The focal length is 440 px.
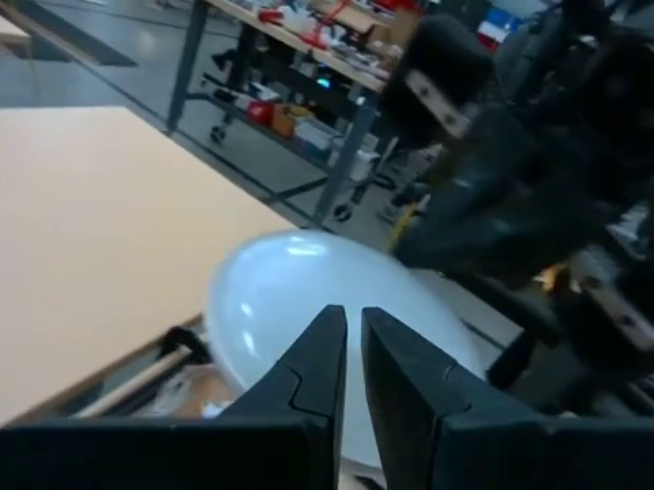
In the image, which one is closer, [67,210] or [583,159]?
[583,159]

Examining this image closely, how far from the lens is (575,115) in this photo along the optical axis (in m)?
0.175

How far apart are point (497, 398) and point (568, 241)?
11.8cm

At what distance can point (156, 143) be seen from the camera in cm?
110.3

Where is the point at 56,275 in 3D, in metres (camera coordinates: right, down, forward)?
(-0.406, 0.046, 0.646)

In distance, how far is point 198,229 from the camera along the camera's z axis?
2.900ft

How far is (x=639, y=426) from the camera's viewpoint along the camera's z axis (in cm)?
3.5

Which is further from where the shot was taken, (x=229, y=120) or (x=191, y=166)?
(x=229, y=120)

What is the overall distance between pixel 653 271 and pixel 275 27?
2.262 metres

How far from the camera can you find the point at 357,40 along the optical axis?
218.2cm

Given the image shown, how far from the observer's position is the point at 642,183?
0.168m

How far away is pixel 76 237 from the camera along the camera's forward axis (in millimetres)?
727

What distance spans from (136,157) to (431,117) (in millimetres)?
950

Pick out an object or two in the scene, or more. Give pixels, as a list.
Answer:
- globe (314,278)

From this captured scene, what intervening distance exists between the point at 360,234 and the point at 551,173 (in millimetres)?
2513

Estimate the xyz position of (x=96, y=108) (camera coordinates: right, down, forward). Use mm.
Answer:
(-605, -358, 1133)

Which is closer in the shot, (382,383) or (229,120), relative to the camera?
(382,383)

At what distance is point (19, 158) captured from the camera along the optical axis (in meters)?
0.832
